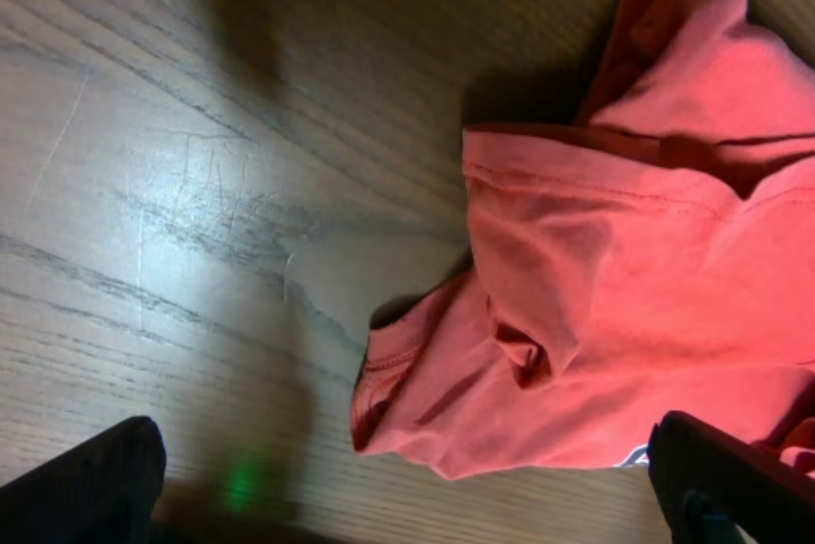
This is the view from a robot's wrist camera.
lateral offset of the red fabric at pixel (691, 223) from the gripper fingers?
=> Probably 11.0 cm to the right.
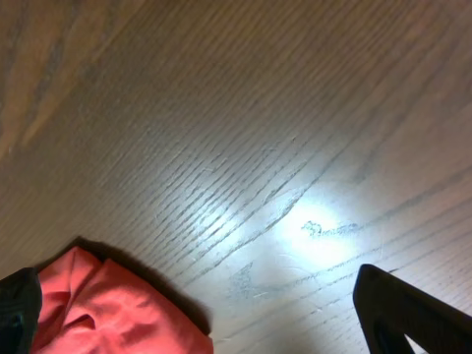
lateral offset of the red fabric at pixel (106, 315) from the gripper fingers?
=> Probably 6.6 cm to the left.
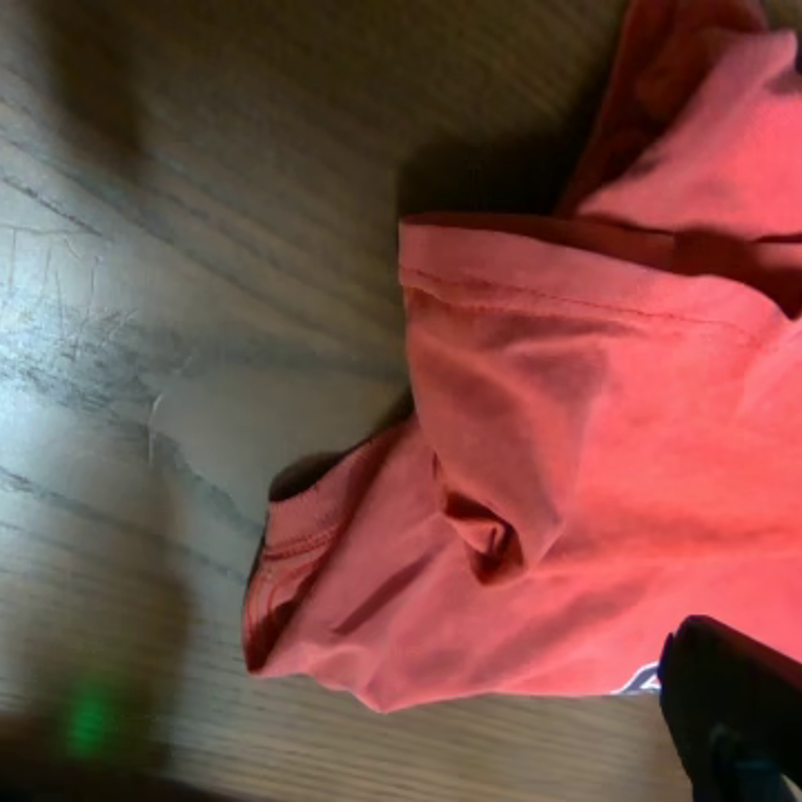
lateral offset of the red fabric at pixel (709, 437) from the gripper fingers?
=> Probably 11.7 cm to the right.
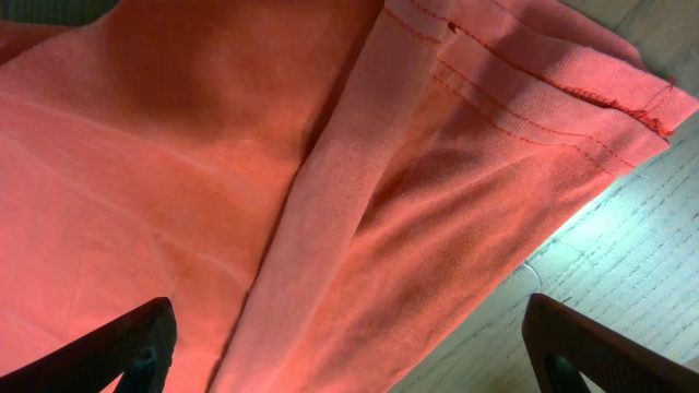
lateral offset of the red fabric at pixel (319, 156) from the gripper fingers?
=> Probably 1.1 cm to the left.
